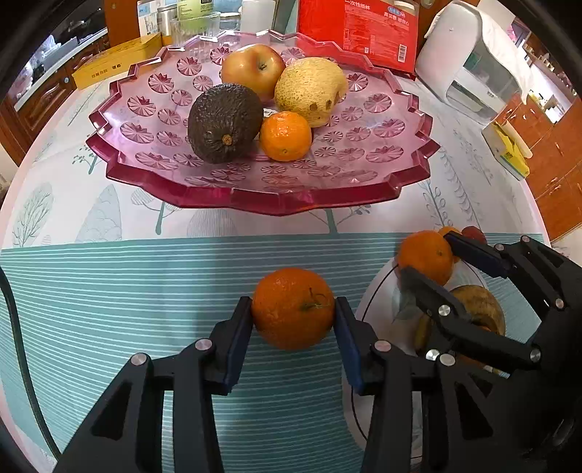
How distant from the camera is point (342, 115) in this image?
19.5 centimetres

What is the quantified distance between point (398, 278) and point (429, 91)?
50.2cm

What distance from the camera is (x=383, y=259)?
0.532 ft

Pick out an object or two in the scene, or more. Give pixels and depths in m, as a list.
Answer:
- orange [293,309]: 0.100 m

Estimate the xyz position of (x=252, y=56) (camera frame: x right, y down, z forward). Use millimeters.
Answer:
(-34, -174, 148)

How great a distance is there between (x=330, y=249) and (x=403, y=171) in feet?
0.248

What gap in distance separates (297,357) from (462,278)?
17.5cm

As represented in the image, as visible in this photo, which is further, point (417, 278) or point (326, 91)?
point (326, 91)

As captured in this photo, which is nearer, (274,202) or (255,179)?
(274,202)

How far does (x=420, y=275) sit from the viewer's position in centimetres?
12.4

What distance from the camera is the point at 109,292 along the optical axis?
4.64 inches

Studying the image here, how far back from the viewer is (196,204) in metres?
0.077

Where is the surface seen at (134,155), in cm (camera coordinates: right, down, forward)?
(-9.0, -5.3, 9.9)

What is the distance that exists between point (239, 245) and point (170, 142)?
0.098 meters

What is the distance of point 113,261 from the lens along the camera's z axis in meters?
0.126

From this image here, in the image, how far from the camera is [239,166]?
0.494 ft

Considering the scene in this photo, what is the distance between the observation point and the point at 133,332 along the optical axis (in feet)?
0.370

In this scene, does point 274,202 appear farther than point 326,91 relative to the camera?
No
